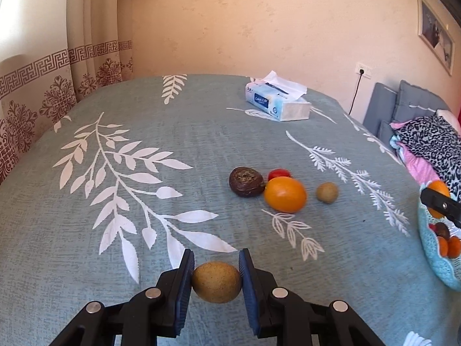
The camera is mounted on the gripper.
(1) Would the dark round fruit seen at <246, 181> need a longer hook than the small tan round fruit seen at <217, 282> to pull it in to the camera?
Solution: yes
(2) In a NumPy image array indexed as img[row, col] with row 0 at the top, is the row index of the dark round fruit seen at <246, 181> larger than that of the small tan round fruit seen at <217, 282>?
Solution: no
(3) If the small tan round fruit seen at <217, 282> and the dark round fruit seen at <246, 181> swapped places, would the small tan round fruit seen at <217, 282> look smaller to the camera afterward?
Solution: yes
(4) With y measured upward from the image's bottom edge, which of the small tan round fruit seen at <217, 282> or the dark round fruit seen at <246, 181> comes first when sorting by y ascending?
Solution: the small tan round fruit
